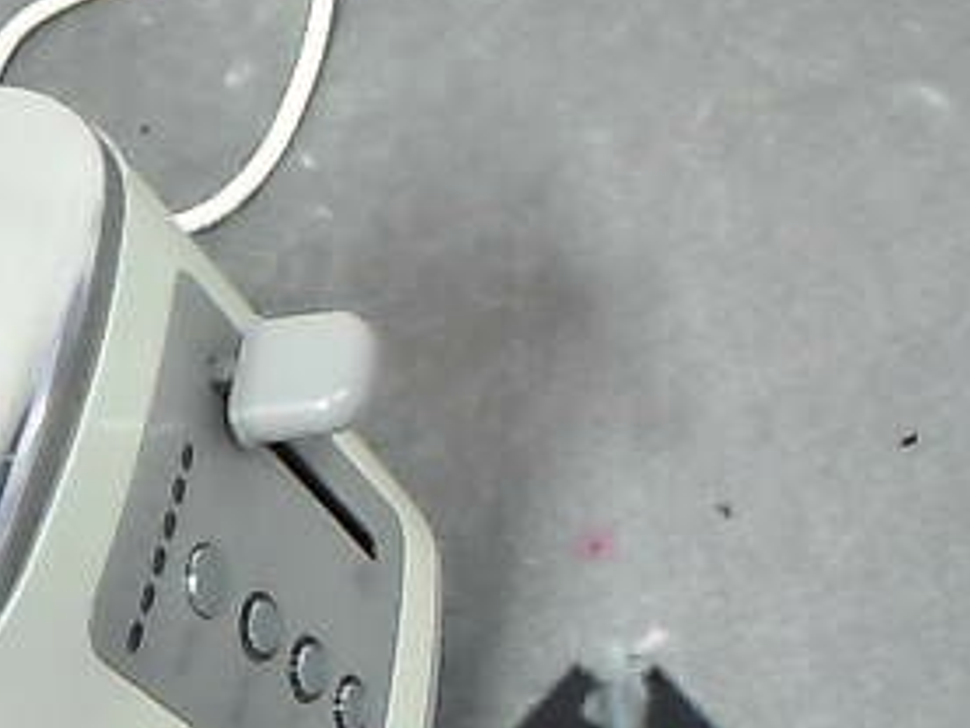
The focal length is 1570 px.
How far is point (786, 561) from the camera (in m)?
0.41
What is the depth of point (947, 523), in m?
0.40
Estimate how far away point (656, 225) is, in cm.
48.4
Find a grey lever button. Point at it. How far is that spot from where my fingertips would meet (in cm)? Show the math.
Where the fingertips would meet: at (639, 695), depth ~ 13.4 cm
Grey lever button: at (299, 376), depth ~ 31.4 cm
Ahead = object depth - fingertip depth = 31.4 - 13.4 = 18.0 cm
Right of the fingertips ~ -6.8 cm
Down from the fingertips ~ -2.9 cm
Total distance = sqrt(ahead**2 + right**2 + down**2) = sqrt(18.0**2 + (-6.8)**2 + (-2.9)**2) = 19.5 cm
